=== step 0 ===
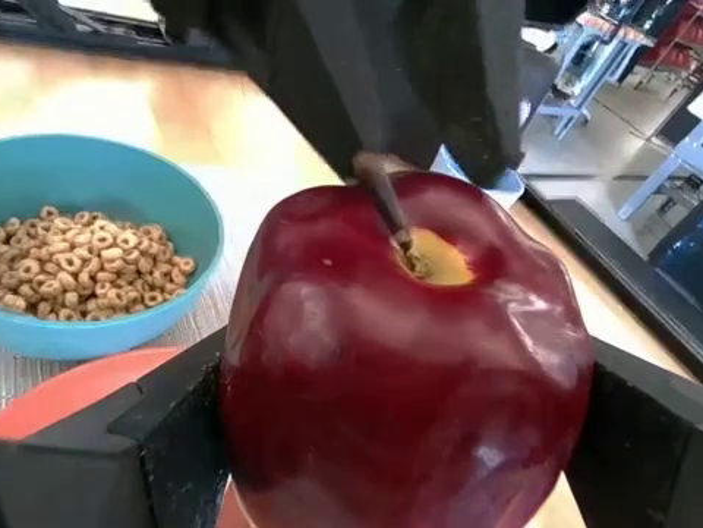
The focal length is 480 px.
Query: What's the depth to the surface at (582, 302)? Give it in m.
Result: 0.510
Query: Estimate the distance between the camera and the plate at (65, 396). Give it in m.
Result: 0.233
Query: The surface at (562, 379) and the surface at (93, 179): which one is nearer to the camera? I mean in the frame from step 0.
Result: surface at (562, 379)
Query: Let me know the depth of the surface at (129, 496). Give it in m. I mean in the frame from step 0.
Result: 0.053
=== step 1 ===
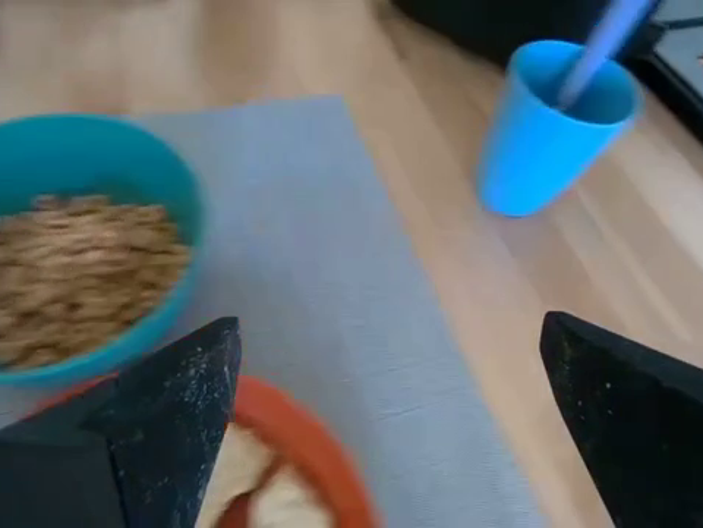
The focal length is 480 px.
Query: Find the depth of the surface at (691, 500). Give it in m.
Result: 0.068
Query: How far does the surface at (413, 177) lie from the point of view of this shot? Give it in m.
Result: 0.374
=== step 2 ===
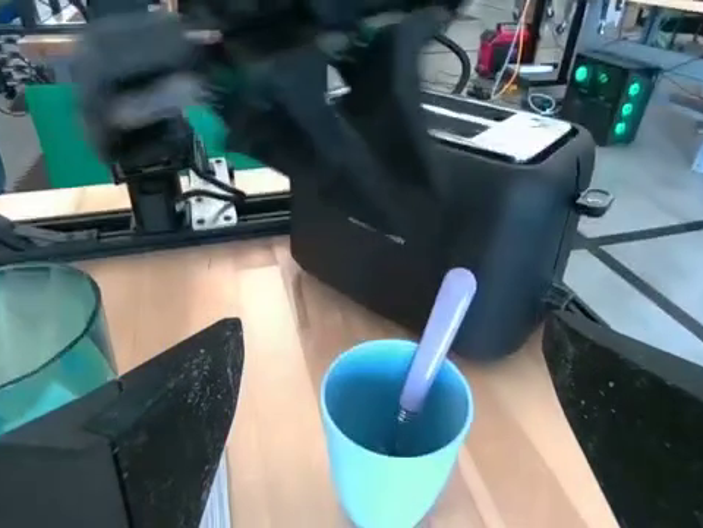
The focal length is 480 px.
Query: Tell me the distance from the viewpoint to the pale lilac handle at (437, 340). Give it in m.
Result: 0.267
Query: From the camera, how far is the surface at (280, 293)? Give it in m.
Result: 0.483
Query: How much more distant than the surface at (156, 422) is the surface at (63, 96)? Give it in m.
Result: 1.448
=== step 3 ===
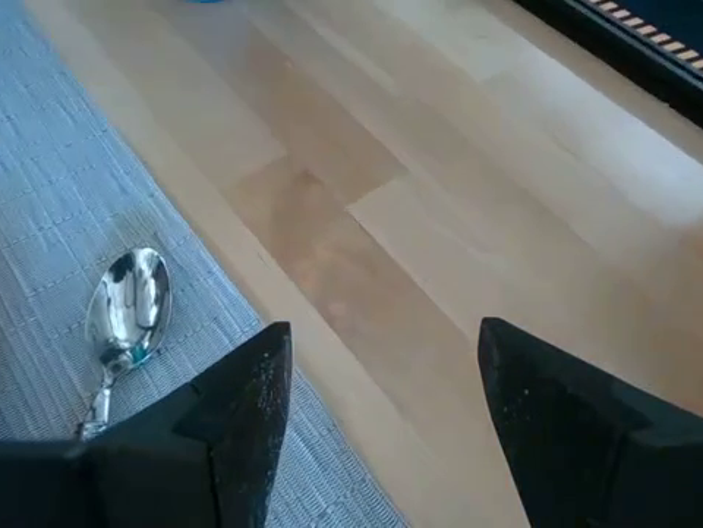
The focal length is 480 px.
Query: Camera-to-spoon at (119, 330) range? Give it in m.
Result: 0.203
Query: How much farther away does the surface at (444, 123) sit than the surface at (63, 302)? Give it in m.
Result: 0.088
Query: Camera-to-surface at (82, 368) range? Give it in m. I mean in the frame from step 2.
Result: 0.201
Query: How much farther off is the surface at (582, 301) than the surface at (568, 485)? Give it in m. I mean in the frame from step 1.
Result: 0.067
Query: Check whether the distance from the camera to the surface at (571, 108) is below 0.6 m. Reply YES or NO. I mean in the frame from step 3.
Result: YES
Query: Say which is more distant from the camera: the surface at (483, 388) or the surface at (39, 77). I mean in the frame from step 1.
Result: surface at (39, 77)
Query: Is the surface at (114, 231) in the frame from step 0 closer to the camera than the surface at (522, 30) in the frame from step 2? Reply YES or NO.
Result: YES
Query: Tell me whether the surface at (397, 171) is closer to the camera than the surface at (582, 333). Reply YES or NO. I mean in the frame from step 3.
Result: NO
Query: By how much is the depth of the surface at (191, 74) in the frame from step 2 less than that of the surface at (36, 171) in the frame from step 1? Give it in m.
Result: 0.120
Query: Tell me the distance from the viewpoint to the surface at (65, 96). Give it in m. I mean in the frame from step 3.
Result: 0.275
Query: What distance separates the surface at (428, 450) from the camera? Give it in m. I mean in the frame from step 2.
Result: 0.278
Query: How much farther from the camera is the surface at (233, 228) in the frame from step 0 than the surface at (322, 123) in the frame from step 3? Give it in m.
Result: 0.116
